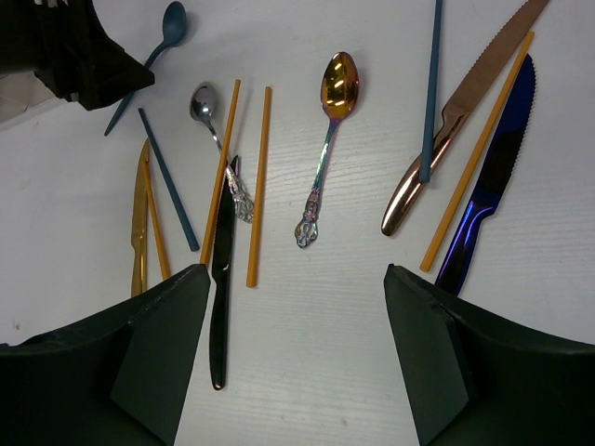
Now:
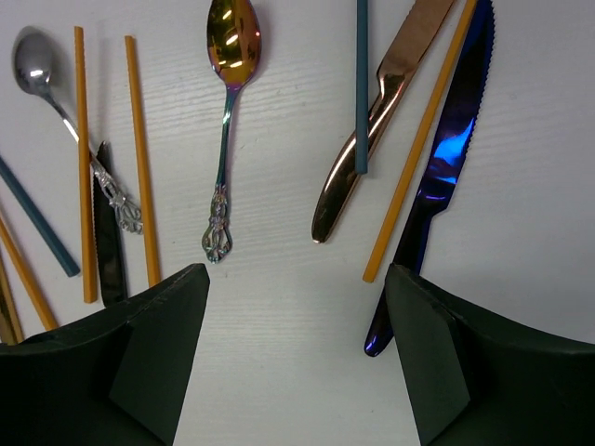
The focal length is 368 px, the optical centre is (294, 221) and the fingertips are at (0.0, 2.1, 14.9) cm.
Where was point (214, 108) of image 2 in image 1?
[319, 134]
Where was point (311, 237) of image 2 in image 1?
[381, 232]
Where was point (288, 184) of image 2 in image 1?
[367, 191]
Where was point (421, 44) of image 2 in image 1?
[477, 93]
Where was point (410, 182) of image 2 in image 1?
[464, 192]
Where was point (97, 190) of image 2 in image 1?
[225, 189]
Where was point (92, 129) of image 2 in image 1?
[231, 147]
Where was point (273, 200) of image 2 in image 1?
[354, 202]
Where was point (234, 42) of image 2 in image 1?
[340, 85]
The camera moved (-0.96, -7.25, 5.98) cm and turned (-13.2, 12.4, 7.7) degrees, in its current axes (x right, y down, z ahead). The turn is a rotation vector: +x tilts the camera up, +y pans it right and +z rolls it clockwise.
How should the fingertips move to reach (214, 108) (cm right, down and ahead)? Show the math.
Match in image 1: (319, 134)
Lens distortion: small
Corrected for the turn = (319, 134) rotated by (13.2, -12.4, -7.7) degrees = (218, 38)
Parallax in y = 38 - 108 = -70 px
Pixels from centre = 38 - 221 = -183 px
Depth = (focal length * move down - pixels from centre * move ahead) / parallax = (368 * (-7.25) - (-183) * 5.98) / (-70) = (-2668 - (-1094.34)) / (-70) = -1573.66 / (-70) = 22.5 cm
Right of the camera = (x - centre x) * depth / focal length = (214 - 294) * 22.5 / 368 = -4.9 cm
Down from the camera = (y - centre y) * depth / focal length = (108 - 221) * 22.5 / 368 = -6.9 cm
Offset = (right, down, depth) - fingertips = (-4.9, -6.9, 22.5) - (0.0, 2.1, 14.9) = (-4.9, -9.0, 7.6) cm
Between the fingers? no
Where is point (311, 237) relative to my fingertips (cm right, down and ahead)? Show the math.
Match in image 1: (381, 232)
Lens distortion: small
Corrected for the turn = (381, 232) rotated by (13.2, -12.4, -7.7) degrees = (296, 141)
Parallax in y = 141 - 237 = -96 px
Pixels from centre = 141 - 221 = -80 px
Depth = (focal length * move down - pixels from centre * move ahead) / parallax = (368 * (-7.25) - (-80) * 5.98) / (-96) = (-2668 - (-478.4)) / (-96) = -2189.6 / (-96) = 22.8 cm
Right of the camera = (x - centre x) * depth / focal length = (311 - 294) * 22.8 / 368 = 1.1 cm
Down from the camera = (y - centre y) * depth / focal length = (237 - 221) * 22.8 / 368 = 1.0 cm
Offset = (right, down, depth) - fingertips = (1.1, 1.0, 22.8) - (0.0, 2.1, 14.9) = (1.1, -1.1, 7.9) cm
Between the fingers? no
